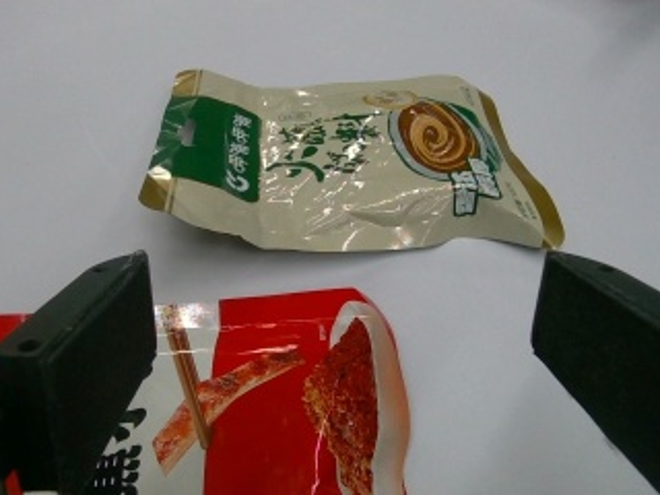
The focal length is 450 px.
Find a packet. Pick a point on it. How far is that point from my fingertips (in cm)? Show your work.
Where the fingertips would meet: at (333, 277), depth ≈ 11.4 cm
Packet: at (359, 166), depth ≈ 21.0 cm
Ahead = object depth - fingertip depth = 21.0 - 11.4 = 9.6 cm
Right of the fingertips ≈ 2.1 cm
Down from the fingertips ≈ -4.6 cm
Straight-line distance = √(ahead² + right² + down²) = √(9.6² + 2.1² + (-4.6)²) = 10.9 cm
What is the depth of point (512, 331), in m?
0.17
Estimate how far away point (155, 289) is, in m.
0.18
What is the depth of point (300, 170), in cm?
21.3
